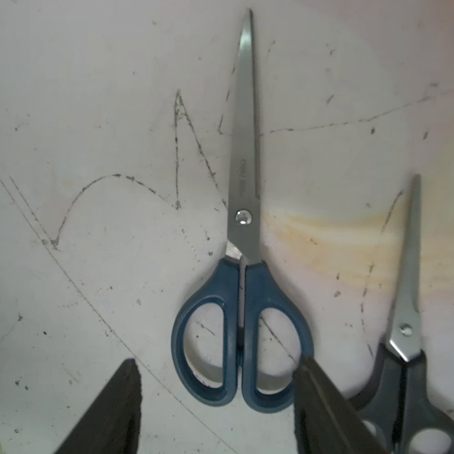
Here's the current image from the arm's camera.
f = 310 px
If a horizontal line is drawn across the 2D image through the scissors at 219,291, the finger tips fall below it.
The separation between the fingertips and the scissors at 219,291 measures 4.9 cm.
